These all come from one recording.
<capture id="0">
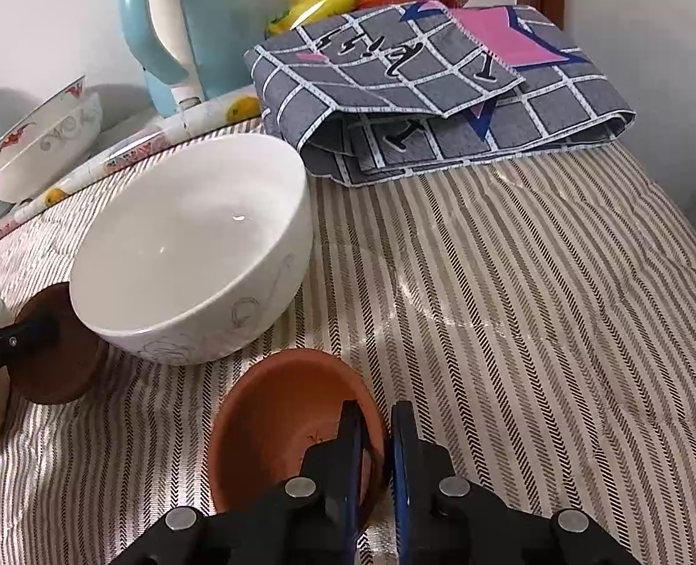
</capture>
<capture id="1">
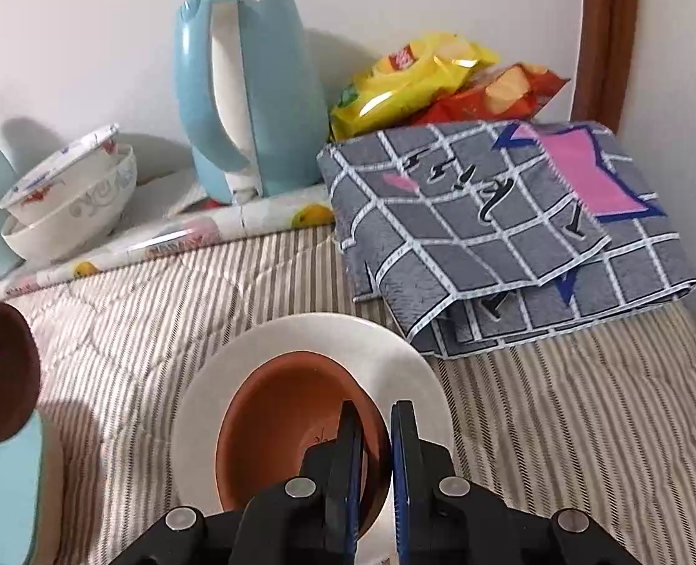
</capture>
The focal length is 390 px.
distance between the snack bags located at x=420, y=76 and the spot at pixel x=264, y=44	15.0 centimeters
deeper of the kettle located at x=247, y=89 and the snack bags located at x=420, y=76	the snack bags
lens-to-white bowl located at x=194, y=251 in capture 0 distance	19.9 centimeters
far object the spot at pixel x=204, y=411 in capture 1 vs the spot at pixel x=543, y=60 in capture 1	the spot at pixel x=543, y=60 in capture 1
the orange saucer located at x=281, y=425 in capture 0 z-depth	12.5 centimeters
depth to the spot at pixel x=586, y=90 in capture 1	40.5 centimeters
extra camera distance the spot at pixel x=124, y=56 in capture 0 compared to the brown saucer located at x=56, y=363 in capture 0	24.6 centimeters
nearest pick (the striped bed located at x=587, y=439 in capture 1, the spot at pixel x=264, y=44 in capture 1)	the striped bed located at x=587, y=439 in capture 1
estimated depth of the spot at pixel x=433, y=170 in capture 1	27.1 centimeters
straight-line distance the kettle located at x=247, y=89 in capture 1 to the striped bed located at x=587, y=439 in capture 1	35.2 centimeters
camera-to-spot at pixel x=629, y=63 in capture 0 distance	29.3 centimeters
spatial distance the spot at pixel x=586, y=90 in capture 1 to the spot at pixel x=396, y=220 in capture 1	41.5 centimeters
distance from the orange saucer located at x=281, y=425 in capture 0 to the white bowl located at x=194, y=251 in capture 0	11.6 centimeters
